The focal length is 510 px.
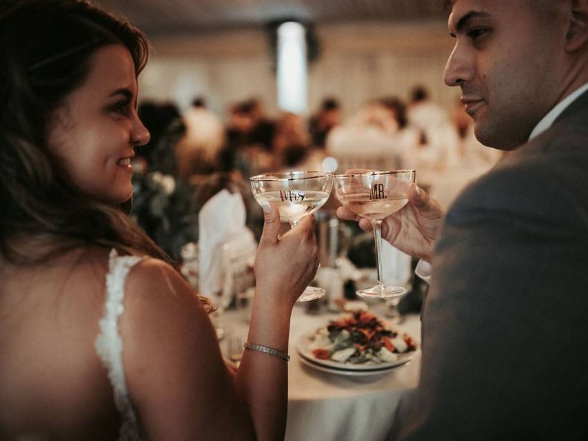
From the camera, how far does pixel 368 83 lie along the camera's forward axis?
11382 mm

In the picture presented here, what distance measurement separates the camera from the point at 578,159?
0.80 metres

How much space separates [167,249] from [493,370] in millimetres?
1655

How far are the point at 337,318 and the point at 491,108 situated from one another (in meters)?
0.97

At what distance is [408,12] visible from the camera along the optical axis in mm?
7569

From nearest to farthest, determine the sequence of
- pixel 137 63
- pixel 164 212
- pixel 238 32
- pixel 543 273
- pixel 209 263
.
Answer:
1. pixel 543 273
2. pixel 137 63
3. pixel 209 263
4. pixel 164 212
5. pixel 238 32

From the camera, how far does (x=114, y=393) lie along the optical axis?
943 mm

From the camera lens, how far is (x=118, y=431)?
984mm

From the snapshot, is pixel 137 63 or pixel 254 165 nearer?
pixel 137 63

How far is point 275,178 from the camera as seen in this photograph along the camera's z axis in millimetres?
1216

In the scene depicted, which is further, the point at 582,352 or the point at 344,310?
the point at 344,310

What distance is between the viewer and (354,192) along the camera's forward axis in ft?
4.14

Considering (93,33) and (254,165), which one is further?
(254,165)

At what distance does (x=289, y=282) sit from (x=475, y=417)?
52cm

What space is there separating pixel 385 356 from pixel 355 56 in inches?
414

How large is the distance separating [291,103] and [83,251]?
9307 mm

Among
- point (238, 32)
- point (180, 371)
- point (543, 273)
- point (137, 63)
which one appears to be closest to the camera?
point (543, 273)

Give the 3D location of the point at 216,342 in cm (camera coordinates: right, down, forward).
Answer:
(-15, 24, 100)

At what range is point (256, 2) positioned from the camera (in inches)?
281

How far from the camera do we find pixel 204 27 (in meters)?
8.63

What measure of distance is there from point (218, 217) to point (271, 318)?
79 cm

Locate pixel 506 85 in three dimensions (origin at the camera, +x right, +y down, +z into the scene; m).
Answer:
(0.43, -0.27, 1.01)

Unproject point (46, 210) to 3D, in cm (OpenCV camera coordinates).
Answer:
(-46, -2, 95)
